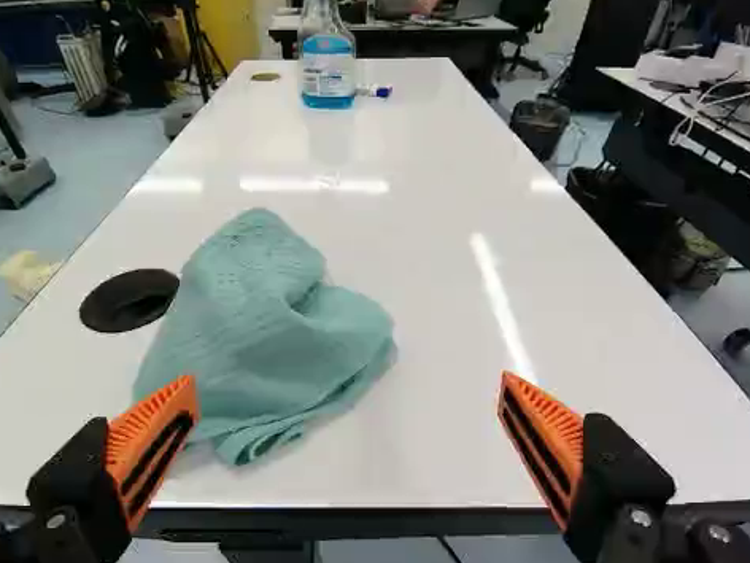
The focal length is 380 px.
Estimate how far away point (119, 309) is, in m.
0.321
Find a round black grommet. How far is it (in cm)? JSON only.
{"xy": [131, 301], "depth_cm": 32.8}
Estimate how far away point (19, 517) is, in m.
0.200
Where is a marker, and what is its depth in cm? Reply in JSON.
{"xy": [375, 91], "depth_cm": 82.8}
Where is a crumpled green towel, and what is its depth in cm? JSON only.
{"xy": [267, 336], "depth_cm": 23.2}
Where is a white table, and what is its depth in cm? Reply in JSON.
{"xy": [440, 256], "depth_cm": 40.0}
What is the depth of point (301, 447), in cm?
23.8
